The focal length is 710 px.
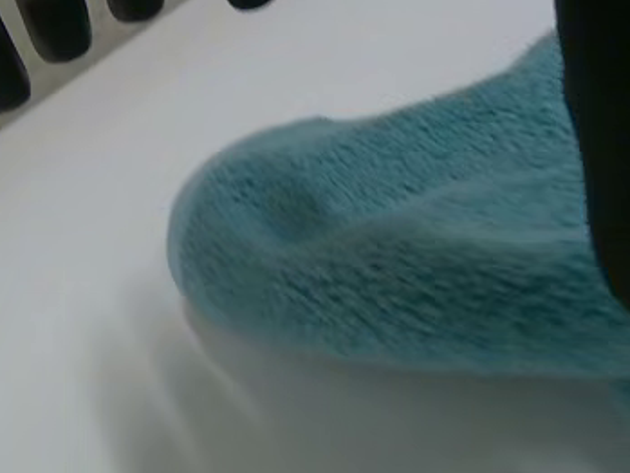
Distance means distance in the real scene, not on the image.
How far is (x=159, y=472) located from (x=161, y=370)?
0.049 metres

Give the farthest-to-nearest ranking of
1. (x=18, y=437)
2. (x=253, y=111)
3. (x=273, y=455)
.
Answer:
(x=253, y=111) > (x=18, y=437) > (x=273, y=455)

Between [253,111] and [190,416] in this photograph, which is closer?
[190,416]

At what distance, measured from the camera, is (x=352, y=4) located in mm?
505

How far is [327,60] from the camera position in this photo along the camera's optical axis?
0.454 meters

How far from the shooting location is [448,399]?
0.199 metres

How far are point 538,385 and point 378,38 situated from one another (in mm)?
308

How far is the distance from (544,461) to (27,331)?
26.2 cm

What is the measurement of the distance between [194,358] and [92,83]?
1.322 ft

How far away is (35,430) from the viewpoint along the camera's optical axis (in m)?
0.280

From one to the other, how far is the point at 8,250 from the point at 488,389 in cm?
33.4

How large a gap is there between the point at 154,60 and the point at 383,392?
1.448 feet

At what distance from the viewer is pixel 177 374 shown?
266 mm

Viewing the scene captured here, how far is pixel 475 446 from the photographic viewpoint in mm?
182

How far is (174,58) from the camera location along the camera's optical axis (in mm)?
561

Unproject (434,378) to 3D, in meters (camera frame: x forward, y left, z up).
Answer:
(0.207, -0.034, -0.041)

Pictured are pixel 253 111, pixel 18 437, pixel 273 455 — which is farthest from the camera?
pixel 253 111

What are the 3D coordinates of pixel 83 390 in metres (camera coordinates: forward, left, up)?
(0.285, 0.095, -0.064)

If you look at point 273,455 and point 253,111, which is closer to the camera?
point 273,455

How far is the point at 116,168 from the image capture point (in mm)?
451

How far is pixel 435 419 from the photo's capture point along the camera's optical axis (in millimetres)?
196

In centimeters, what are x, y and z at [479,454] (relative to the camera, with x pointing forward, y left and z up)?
(18.1, -4.1, -5.5)
